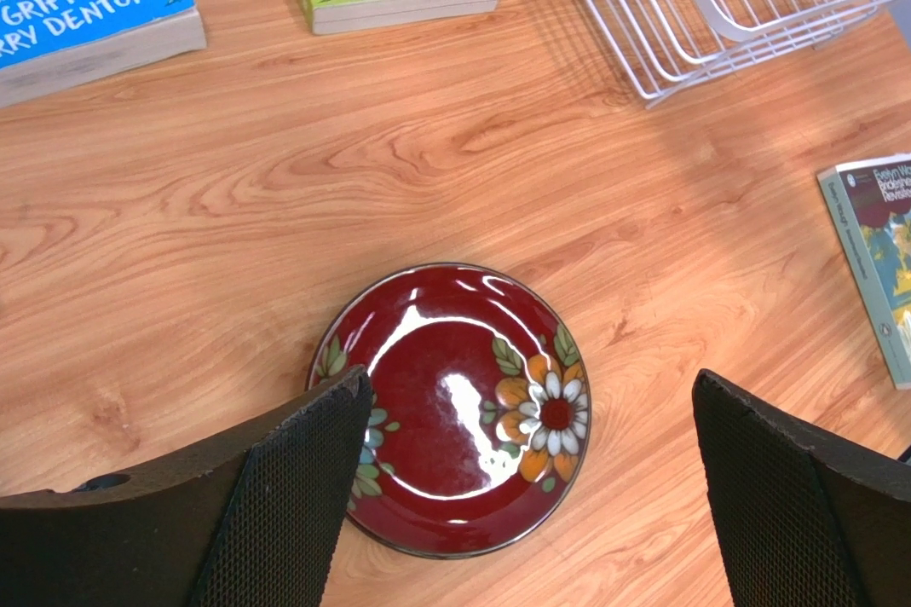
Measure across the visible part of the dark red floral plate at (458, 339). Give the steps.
Physical size: about 15.7 cm
Edge pixels: (411, 269), (500, 546)
Apparent size = sqrt((500 - 411)^2 + (546 - 269)^2) = 291 px
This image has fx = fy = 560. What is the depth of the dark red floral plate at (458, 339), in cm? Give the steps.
Depth = focal length * physical size / apparent size = 560 * 15.7 / 291 = 30.2 cm
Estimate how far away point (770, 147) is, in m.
0.475
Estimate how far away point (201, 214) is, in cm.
29.1
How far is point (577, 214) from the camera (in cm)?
38.2
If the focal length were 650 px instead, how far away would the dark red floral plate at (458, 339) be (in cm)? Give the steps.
Depth = focal length * physical size / apparent size = 650 * 15.7 / 291 = 35.1 cm
